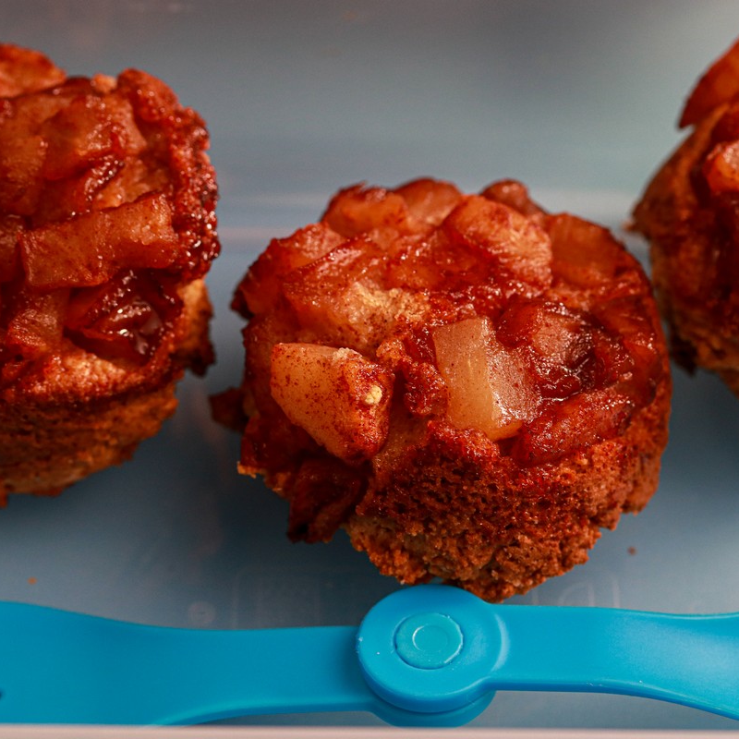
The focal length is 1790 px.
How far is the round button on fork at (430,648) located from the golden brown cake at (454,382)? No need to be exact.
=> The distance is about 0.04 meters.
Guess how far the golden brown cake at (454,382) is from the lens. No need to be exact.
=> Depth: 0.24 meters.
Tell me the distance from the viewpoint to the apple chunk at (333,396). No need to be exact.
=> Its depth is about 0.24 meters.
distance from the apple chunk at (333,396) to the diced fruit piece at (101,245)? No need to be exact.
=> Around 0.04 meters.
